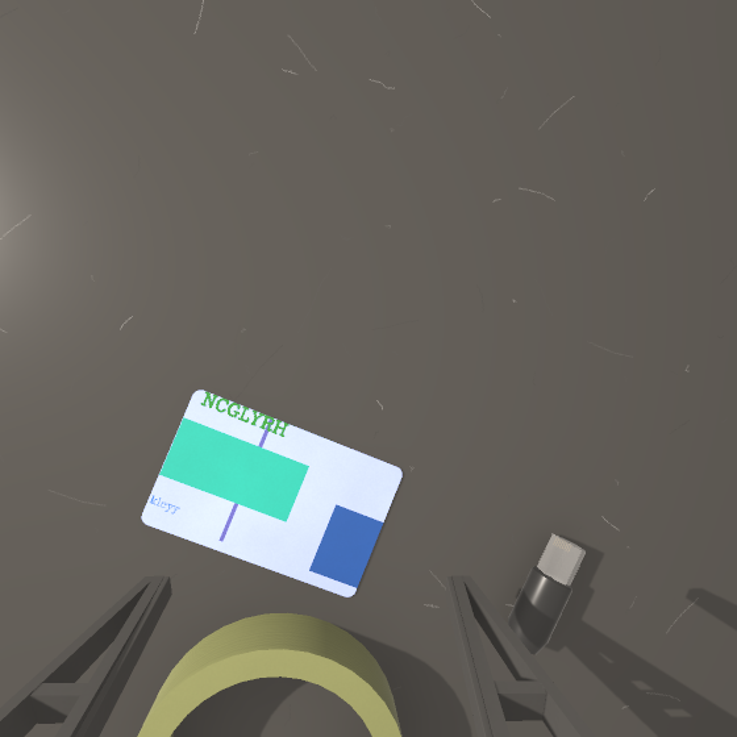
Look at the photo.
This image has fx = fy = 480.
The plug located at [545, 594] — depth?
7.2 inches

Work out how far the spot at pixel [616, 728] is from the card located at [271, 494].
6.8 inches

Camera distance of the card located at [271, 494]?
7.2 inches

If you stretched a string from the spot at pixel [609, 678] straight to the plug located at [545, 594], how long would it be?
2.2 inches

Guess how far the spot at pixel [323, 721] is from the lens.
7.4 inches

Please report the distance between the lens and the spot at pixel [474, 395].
7.6 inches

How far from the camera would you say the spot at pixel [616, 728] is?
7.9 inches

